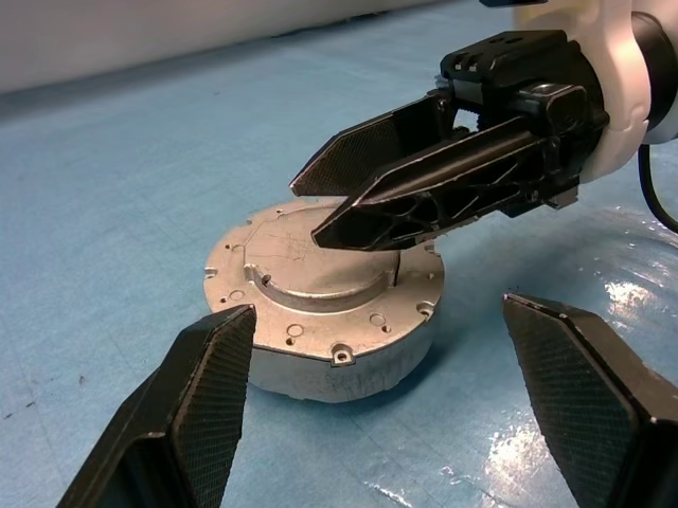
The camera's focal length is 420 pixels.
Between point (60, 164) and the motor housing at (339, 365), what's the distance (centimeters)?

30.1 cm

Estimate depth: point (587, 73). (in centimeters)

13.3 cm

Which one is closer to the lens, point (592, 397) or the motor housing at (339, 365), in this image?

Point (592, 397)

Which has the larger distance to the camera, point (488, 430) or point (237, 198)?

Point (237, 198)

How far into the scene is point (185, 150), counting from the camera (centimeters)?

32.3 cm

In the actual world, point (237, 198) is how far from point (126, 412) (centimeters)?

21.4 cm

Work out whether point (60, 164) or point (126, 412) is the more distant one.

Point (60, 164)

